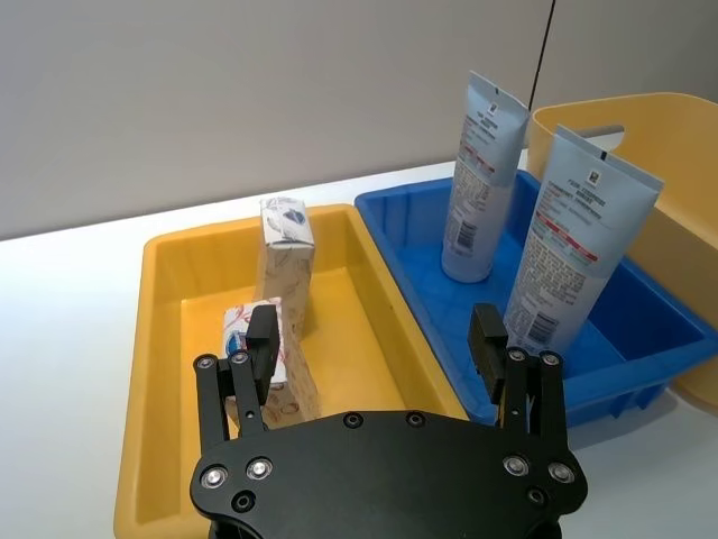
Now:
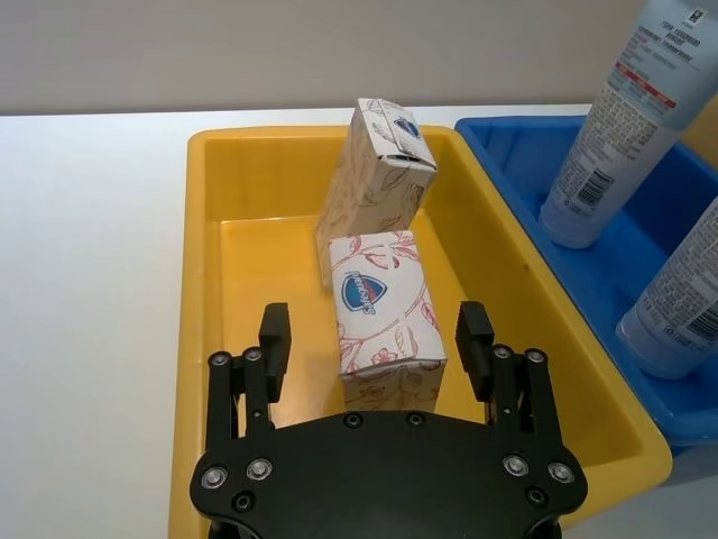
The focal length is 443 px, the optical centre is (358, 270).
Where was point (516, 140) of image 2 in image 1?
[409, 203]
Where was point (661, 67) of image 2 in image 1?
[481, 144]
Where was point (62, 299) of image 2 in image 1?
[57, 378]
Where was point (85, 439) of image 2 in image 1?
[75, 482]
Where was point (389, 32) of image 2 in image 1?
[306, 129]
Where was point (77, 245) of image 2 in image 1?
[69, 334]
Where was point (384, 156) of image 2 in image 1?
[270, 243]
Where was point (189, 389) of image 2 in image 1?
[134, 427]
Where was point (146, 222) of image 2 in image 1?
[122, 309]
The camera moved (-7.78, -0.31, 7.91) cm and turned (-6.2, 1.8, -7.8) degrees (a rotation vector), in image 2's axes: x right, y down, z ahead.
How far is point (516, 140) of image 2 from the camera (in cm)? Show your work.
Match in image 1: (409, 203)
Lens distortion: small
With the camera's turn undone = (409, 203) rotated by (6.2, -1.8, 7.8) degrees = (408, 160)
Parallax in x = 408 - 516 = -108 px
Pixels from centre = 408 - 358 = 50 px
Depth = (focal length × move right - pixels from centre × move ahead) / parallax = (443 × (-7.78) - 50 × 7.91) / (-108) = (-3446.54 - 395.5) / (-108) = -3842.04 / (-108) = 35.6 cm
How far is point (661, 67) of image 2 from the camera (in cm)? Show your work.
Match in image 1: (481, 144)
Lens distortion: small
With the camera's turn undone = (481, 144) rotated by (6.2, -1.8, 7.8) degrees = (490, 110)
Parallax in x = 490 - 661 = -171 px
Pixels from centre = 490 - 358 = 132 px
Depth = (focal length × move right - pixels from centre × move ahead) / parallax = (443 × (-7.78) - 132 × 7.91) / (-171) = (-3446.54 - 1044.12) / (-171) = -4490.66 / (-171) = 26.3 cm
